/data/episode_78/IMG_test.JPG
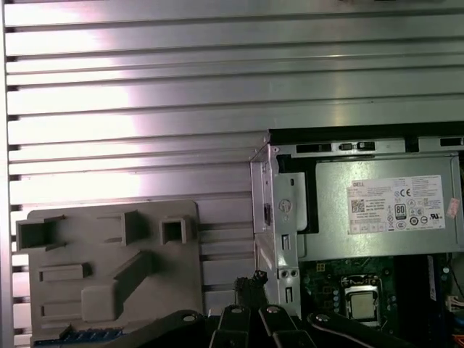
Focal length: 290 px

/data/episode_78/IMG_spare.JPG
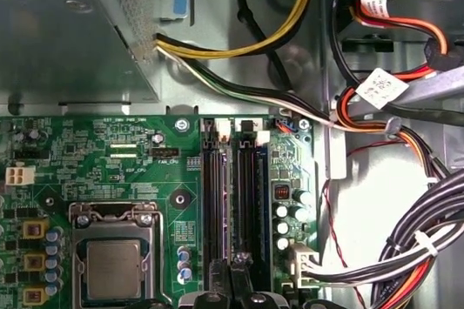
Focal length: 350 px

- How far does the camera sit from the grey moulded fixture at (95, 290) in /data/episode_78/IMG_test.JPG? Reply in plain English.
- Approximately 229 mm.
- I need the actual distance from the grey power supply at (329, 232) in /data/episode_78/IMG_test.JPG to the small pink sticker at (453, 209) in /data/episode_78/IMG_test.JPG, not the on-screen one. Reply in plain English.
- About 101 mm, straight-line.
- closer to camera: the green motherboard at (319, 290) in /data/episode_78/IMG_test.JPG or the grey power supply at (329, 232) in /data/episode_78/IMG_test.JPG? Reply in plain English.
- The nearer one is the grey power supply.
